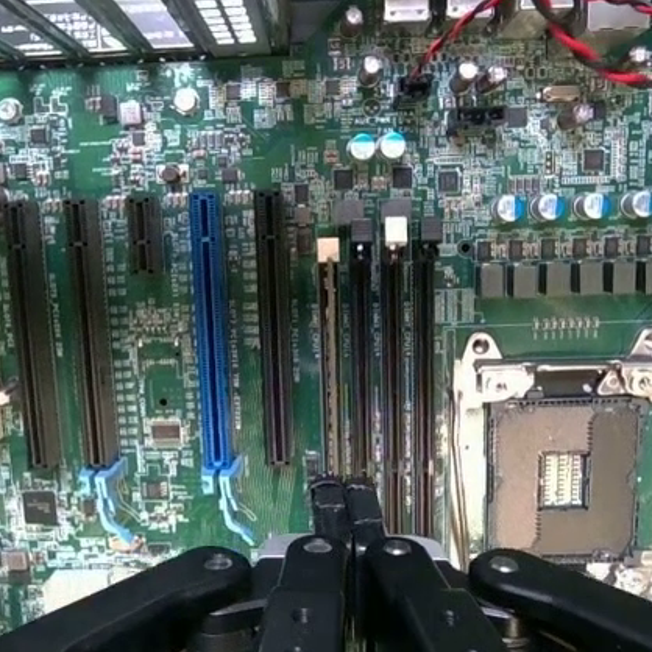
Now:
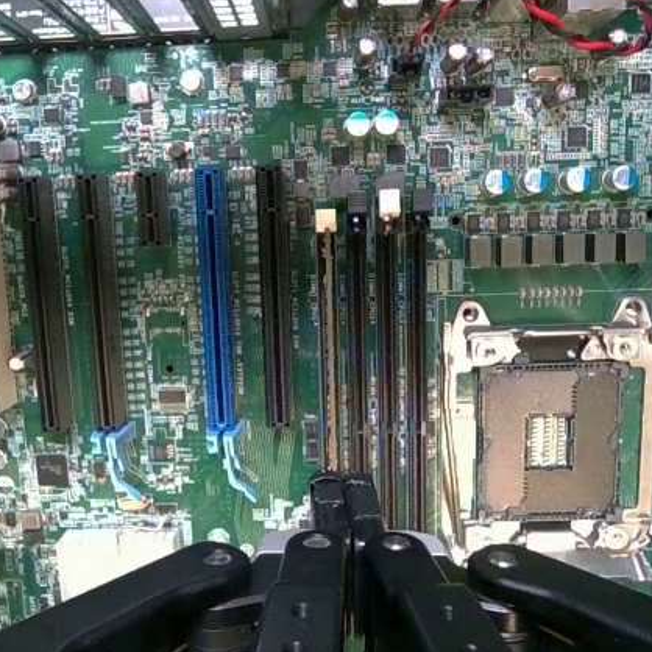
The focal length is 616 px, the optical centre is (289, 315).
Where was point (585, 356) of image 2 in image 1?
[602, 391]
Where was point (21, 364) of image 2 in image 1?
[6, 398]
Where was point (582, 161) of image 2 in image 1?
[599, 185]
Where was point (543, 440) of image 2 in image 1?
[557, 478]
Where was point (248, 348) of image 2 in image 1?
[246, 381]
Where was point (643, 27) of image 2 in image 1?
out of view
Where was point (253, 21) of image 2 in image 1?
[251, 38]
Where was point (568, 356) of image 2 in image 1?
[584, 391]
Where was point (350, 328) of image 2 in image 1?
[353, 360]
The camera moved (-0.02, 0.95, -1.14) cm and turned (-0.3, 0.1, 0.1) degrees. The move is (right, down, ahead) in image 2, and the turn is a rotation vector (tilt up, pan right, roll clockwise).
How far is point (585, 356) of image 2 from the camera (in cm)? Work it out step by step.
Same point in image 1: (602, 391)
Lens distortion: small
Without the rotation = (602, 391) rotated by (0.3, -0.1, -0.1) degrees = (601, 387)
Disparity in y = 387 − 356 = 31 px
Pixels from centre = 387 − 315 = 72 px
Depth = (focal length × move down − pixels from centre × move ahead) / disparity = (616 × 0.95 − 72 × (-1.14)) / 31 = (585.2 − (-82.08)) / 31 = 667.28 / 31 = 21.5 cm
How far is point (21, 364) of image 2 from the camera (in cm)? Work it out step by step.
Same point in image 1: (6, 398)
Lens distortion: small
Without the rotation = (6, 398) rotated by (0.3, -0.1, -0.1) degrees = (5, 395)
Disparity in y = 395 − 364 = 31 px
Pixels from centre = 395 − 315 = 80 px
Depth = (focal length × move down − pixels from centre × move ahead) / disparity = (616 × 0.95 − 80 × (-1.14)) / 31 = (585.2 − (-91.2)) / 31 = 676.4 / 31 = 21.8 cm
